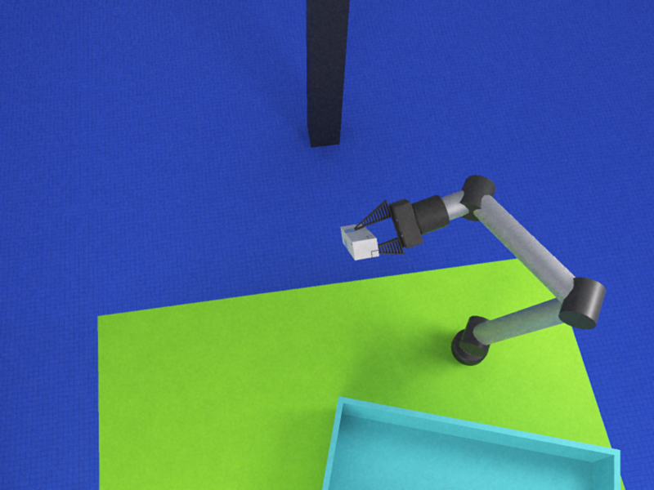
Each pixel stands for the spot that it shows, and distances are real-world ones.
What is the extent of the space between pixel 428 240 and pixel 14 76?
184.9 centimetres

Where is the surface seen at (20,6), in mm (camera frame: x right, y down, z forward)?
(-1363, -1061, 2948)

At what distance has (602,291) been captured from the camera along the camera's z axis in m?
1.17

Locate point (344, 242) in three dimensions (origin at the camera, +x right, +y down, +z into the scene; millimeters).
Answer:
(37, -6, 1410)

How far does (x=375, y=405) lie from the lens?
4.666 feet

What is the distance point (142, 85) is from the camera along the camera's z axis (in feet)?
9.11

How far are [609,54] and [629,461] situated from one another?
172.9cm

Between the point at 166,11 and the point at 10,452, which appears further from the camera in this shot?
the point at 166,11

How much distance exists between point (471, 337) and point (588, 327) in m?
0.34

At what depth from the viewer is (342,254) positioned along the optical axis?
2461 millimetres

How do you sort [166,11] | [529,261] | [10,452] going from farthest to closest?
[166,11] > [10,452] > [529,261]

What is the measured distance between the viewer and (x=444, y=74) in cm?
283.5

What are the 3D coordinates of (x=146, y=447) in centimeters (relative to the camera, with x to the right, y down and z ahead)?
(-40.4, 45.6, 148.9)

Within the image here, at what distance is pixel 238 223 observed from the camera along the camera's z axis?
8.225 feet

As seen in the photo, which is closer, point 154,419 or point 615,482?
point 615,482

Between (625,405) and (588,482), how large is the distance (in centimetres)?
87.9

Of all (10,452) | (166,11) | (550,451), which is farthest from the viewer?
(166,11)

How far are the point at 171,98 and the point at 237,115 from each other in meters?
0.29

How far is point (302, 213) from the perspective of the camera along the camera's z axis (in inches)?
99.66

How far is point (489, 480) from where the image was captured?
1473mm

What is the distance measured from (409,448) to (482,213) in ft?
1.86

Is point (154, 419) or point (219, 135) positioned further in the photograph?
point (219, 135)

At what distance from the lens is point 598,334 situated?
2.35 meters
